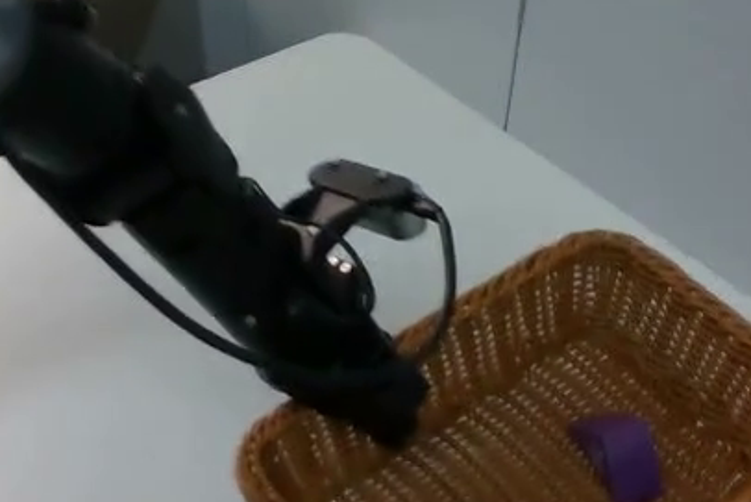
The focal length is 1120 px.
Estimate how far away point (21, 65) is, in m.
0.426
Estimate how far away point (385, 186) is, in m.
0.582
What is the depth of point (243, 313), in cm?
54.3
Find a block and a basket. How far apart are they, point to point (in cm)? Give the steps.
Block: pixel (616, 458), depth ≈ 66.4 cm
Basket: pixel (733, 367), depth ≈ 68.4 cm
Difference in the image plane ≈ 9.1 cm
Depth difference = 68.4 − 66.4 = 2.0 cm
Distance = √(difference in the image plane² + depth difference²) = √(9.1² + 2.0²) = 9.3 cm
